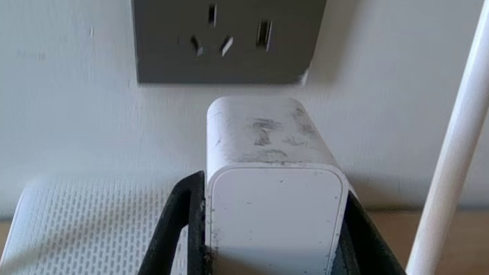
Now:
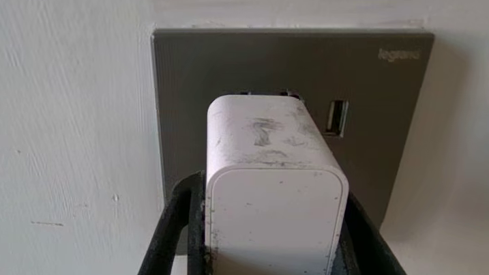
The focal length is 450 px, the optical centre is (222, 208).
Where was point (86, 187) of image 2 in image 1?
[65, 20]
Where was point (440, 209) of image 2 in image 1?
[358, 57]
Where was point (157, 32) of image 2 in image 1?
out of view
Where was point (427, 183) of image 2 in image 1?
[349, 32]
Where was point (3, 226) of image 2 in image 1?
out of view
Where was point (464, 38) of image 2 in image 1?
out of view
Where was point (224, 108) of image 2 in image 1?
on the gripper
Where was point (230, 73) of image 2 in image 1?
out of view
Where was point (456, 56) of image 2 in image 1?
out of view
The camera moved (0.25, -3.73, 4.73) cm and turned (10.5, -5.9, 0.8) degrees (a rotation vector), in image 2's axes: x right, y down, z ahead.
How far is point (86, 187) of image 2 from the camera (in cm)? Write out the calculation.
Match in image 1: (65, 20)
Lens distortion: small
Without the rotation = (65, 20) rotated by (-10.5, 5.9, -0.8) degrees = (121, 117)
Shift in y = 117 - 187 = -70 px
Pixels from centre = 117 - 208 = -91 px
Depth = (focal length · move down - pixels from centre · move ahead) / shift = (450 · (-3.73) - (-91) · 4.73) / (-70) = (-1678.5 - (-430.43)) / (-70) = -1248.07 / (-70) = 17.8 cm
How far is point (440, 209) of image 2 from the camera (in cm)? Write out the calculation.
Match in image 1: (358, 57)
Lens distortion: small
Without the rotation = (358, 57) rotated by (-10.5, 5.9, -0.8) degrees = (402, 139)
Shift in y = 139 - 209 = -70 px
Pixels from centre = 139 - 208 = -69 px
Depth = (focal length · move down - pixels from centre · move ahead) / shift = (450 · (-3.73) - (-69) · 4.73) / (-70) = (-1678.5 - (-326.37)) / (-70) = -1352.13 / (-70) = 19.3 cm
